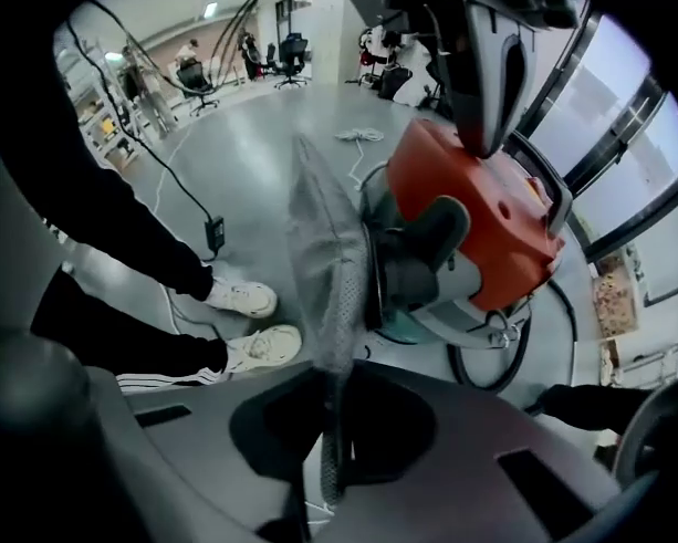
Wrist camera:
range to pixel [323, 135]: 85 centimeters
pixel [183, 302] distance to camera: 45 centimeters
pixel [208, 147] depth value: 77 centimeters
